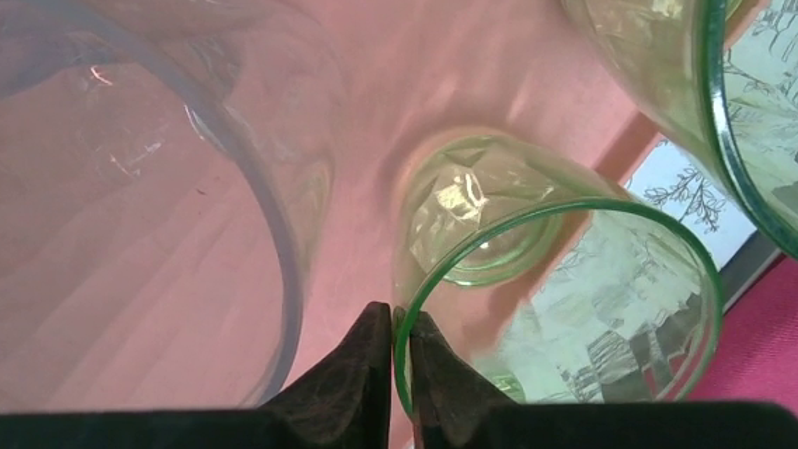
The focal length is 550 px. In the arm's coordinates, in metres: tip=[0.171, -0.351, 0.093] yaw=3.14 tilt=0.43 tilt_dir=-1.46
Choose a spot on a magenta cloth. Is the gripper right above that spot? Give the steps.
Magenta cloth: pixel (784, 341)
Where the gripper would land: (411, 211)
Error right in the image ≈ 0.143 m
Error up in the image ≈ -0.041 m
Image right, in the arm's axes = (cos(yaw), sin(yaw)) = (cos(3.14), sin(3.14)) = (-1.000, 0.002)
Image up, in the arm's axes = (-sin(yaw), cos(yaw)) = (-0.002, -1.000)
Move = error right * image right + error up * image up = 0.143 * (-1.000, 0.002) + (-0.041) * (-0.002, -1.000) = (-0.143, 0.041) m
Goal = tip + move = (0.171, -0.351) + (-0.143, 0.041) = (0.028, -0.310) m
Length of the move = sqrt((-0.143)^2 + 0.041^2) = 0.149 m
Lined up (within 0.02 m)? 0.149 >= 0.02, so no
